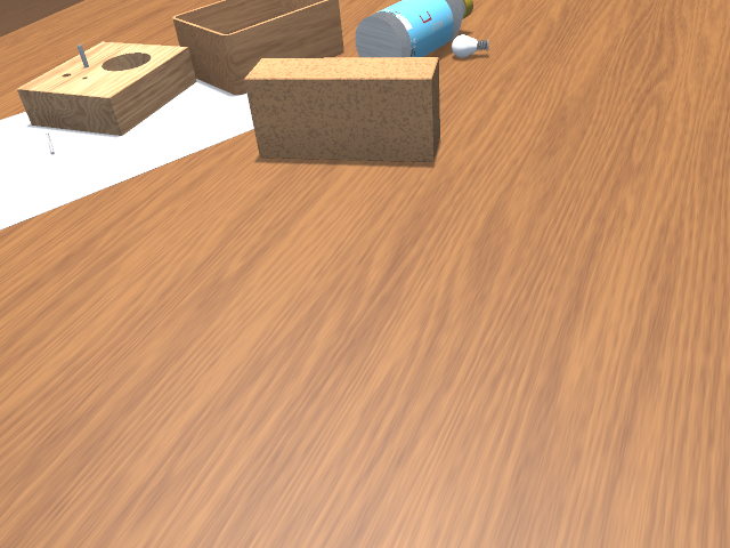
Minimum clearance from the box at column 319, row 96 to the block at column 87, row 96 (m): 0.141m
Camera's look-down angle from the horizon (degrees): 38 degrees
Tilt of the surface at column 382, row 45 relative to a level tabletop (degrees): 90 degrees
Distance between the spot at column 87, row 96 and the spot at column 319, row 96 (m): 0.231m
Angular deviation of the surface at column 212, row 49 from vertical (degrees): 0 degrees
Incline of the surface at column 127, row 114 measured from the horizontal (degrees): 90 degrees
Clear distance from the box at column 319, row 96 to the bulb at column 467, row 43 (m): 0.168m
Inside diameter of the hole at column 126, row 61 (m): 0.048m
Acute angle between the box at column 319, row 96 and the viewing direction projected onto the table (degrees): 74 degrees
